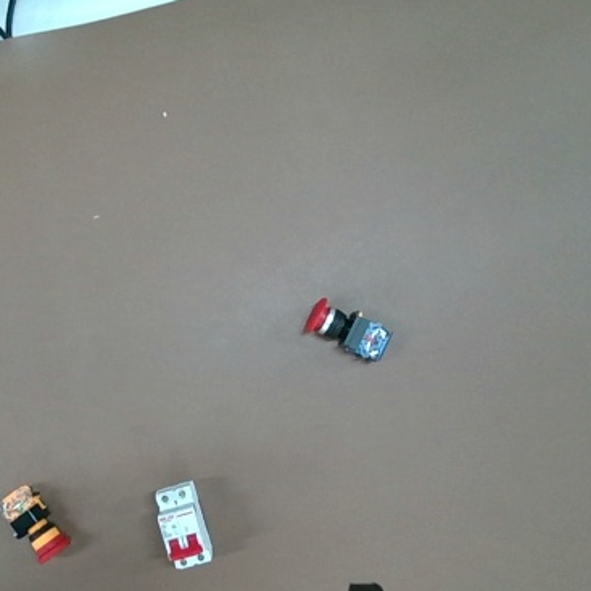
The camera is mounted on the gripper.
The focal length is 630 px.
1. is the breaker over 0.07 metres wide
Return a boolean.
false
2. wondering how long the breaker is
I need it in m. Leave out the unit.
0.077
